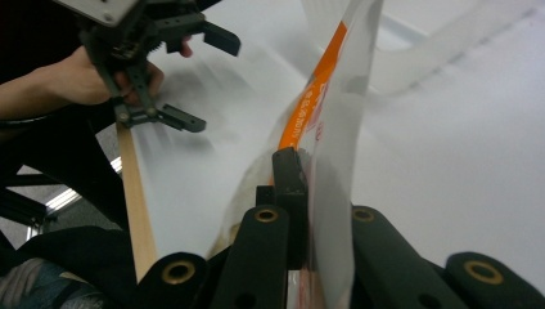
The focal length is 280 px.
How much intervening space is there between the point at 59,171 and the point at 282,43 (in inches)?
15.15

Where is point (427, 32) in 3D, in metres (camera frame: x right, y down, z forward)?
(0.152, -0.119, 0.272)

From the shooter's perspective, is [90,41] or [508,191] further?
[90,41]

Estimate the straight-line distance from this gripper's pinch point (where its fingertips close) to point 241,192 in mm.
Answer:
133

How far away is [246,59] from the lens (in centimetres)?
33.8

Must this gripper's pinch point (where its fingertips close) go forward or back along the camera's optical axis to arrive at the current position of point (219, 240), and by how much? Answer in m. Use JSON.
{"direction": "forward", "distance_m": 0.108}

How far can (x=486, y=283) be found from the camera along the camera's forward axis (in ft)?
0.17

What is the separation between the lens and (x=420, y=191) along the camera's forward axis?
0.19 metres

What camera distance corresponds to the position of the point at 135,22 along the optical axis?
23.4 cm

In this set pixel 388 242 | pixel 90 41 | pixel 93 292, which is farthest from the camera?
pixel 93 292

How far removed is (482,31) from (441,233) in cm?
17.3

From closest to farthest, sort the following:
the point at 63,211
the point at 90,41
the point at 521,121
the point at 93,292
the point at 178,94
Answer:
1. the point at 521,121
2. the point at 90,41
3. the point at 93,292
4. the point at 178,94
5. the point at 63,211

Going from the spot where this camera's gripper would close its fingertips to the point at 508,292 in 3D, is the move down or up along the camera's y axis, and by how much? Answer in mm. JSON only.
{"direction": "down", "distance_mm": 19}

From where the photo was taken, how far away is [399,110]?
23.4 cm

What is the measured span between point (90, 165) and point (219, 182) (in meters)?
0.31

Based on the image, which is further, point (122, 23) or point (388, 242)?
point (122, 23)

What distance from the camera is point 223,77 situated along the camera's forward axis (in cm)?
33.2

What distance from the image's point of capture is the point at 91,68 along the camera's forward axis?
0.899 ft

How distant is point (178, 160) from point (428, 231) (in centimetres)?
22.5

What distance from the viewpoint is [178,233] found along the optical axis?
0.23 m

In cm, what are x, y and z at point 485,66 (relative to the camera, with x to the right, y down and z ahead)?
(17.8, -7.3, 23.1)

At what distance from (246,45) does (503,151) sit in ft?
0.94

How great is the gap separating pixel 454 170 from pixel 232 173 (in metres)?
0.17

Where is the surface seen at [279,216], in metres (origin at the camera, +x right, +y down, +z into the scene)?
(0.002, 0.016, 0.071)

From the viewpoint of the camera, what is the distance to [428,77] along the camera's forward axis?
0.24 meters

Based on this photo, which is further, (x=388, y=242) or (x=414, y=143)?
(x=414, y=143)

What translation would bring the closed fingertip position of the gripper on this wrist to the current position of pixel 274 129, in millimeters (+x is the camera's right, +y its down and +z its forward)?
(-7, -30, 152)
